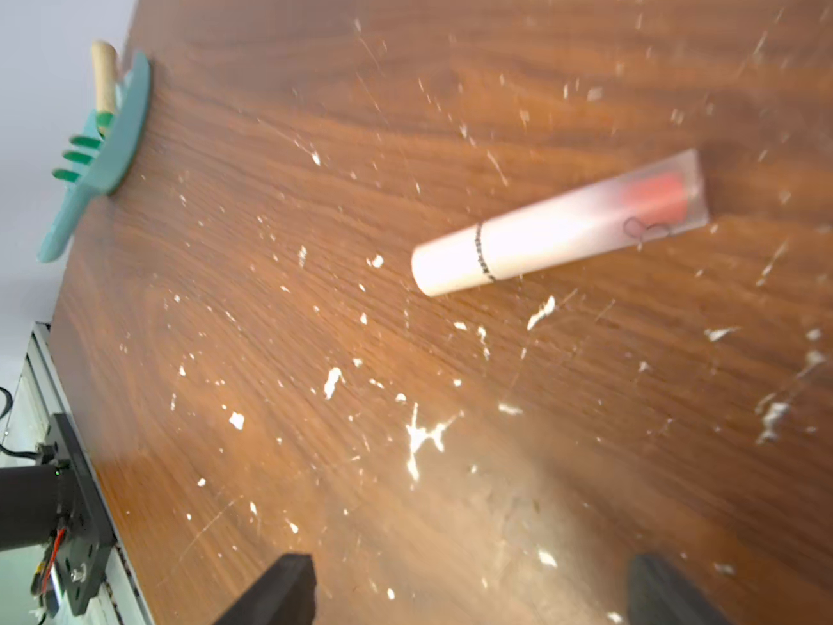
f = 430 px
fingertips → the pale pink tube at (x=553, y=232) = 9.1 centimetres
